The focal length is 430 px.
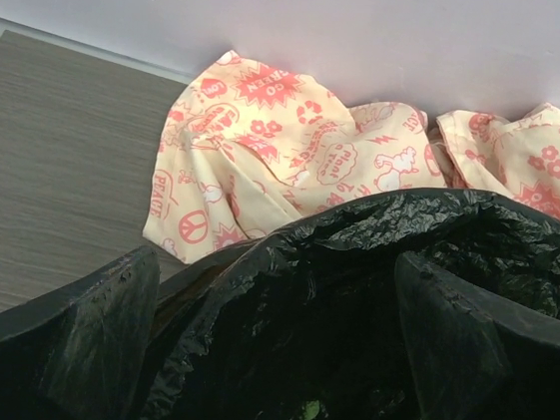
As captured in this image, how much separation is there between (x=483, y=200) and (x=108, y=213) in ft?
1.017

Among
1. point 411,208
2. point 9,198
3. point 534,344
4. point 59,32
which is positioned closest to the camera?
point 534,344

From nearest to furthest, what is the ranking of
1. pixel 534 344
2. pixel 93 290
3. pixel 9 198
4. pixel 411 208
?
pixel 534 344
pixel 93 290
pixel 411 208
pixel 9 198

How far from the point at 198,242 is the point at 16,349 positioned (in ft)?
0.976

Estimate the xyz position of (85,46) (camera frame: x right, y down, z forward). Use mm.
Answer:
(-198, -167, 436)

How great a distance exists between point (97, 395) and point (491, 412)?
0.085 metres

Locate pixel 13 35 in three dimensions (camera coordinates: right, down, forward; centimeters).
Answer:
(-25.5, -16.7, 40.9)

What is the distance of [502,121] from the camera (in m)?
0.446

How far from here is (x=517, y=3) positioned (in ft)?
1.107

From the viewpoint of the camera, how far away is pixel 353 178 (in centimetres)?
35.7

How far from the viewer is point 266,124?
0.435 m

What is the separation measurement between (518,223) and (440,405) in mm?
79

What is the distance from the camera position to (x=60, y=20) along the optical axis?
0.415m

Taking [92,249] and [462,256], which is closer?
[462,256]

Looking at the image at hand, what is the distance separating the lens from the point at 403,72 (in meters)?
0.419

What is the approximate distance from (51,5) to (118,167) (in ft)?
0.556

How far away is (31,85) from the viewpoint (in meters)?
0.395

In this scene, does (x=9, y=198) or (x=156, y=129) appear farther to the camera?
(x=156, y=129)

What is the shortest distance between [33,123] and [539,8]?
1.435 feet

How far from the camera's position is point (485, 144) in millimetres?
425

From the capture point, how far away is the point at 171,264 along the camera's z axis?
1.211 ft

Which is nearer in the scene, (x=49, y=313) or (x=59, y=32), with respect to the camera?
(x=49, y=313)

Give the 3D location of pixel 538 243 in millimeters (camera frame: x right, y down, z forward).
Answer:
(94, 12, 155)
